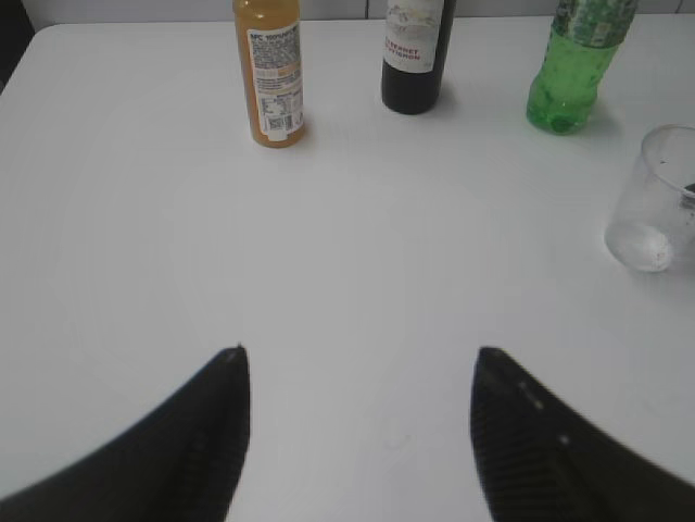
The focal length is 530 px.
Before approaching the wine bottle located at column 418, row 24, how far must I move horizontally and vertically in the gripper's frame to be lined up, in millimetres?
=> 54 millimetres to the right, 89 millimetres up
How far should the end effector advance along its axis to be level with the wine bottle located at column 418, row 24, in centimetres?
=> approximately 39.8 centimetres
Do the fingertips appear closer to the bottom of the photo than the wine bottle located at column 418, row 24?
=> yes
